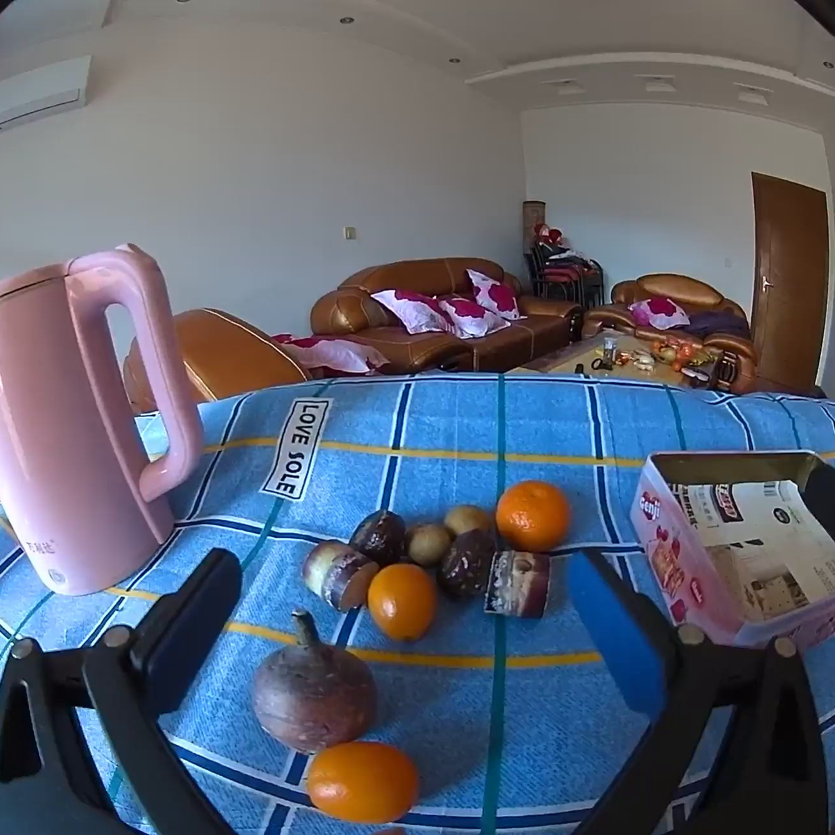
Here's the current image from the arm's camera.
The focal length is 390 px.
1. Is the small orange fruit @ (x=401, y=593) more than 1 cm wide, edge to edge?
Yes.
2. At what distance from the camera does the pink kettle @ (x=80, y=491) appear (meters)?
0.189 m.
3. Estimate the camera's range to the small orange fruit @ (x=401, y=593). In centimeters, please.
18.0 cm.
